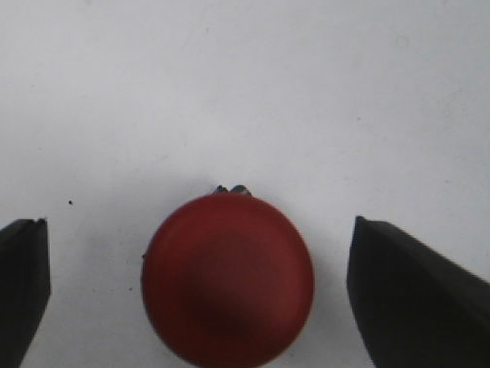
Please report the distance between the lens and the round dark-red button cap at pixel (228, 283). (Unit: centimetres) 10.5
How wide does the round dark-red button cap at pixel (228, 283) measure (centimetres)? 3.8
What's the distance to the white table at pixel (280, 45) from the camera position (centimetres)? 19.3
